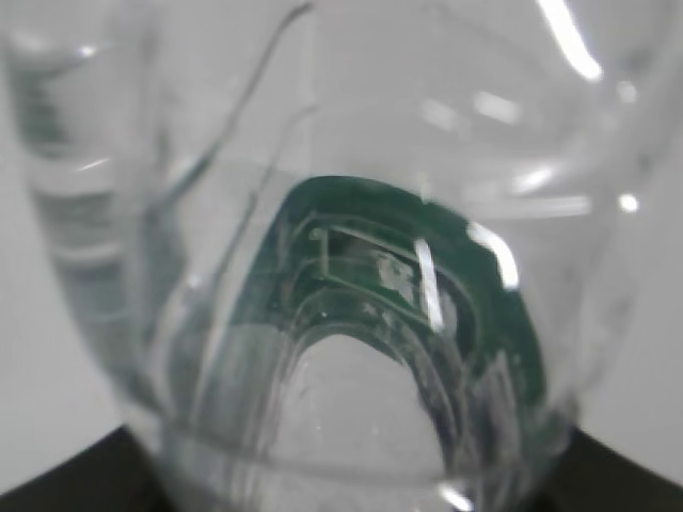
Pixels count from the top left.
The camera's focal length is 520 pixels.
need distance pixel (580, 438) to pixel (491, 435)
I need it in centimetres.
about 1.2 centimetres
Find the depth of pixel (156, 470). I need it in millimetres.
about 67 millimetres
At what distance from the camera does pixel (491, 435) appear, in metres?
about 0.077 metres
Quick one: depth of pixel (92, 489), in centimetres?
about 6.3 centimetres
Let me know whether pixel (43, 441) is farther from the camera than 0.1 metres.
yes
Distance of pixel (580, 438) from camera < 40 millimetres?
no
